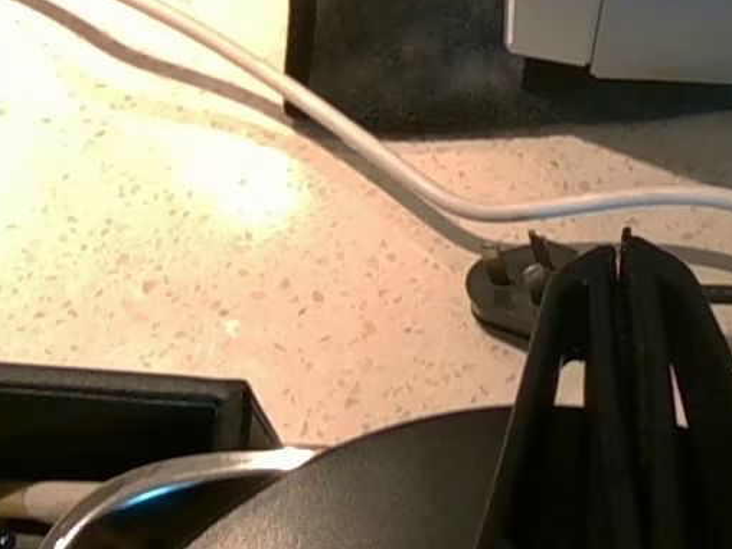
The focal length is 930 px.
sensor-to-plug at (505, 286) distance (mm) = 315
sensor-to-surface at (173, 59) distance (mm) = 388
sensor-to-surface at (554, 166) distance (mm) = 349
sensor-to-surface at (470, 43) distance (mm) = 348
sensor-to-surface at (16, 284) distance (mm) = 351
